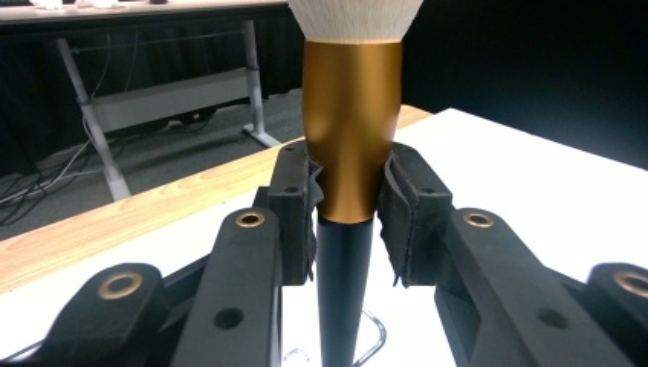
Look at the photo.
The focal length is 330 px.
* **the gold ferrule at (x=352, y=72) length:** 5.0 centimeters
